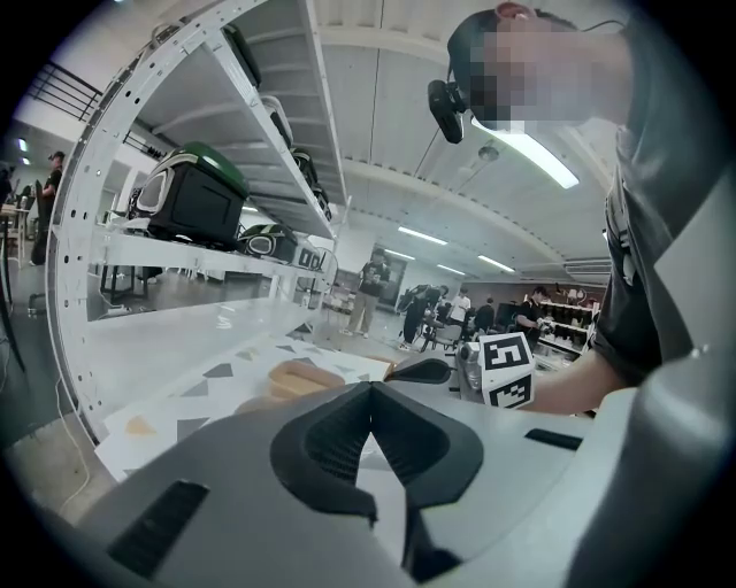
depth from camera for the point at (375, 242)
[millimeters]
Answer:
~4485 millimeters
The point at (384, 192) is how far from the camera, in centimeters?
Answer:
~305.3 centimeters
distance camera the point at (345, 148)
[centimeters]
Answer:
~213.6 centimeters
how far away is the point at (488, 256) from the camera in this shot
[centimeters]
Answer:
~412.2 centimeters
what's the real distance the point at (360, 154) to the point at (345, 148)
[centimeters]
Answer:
~24.0 centimeters
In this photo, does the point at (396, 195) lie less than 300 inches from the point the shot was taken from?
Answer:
yes
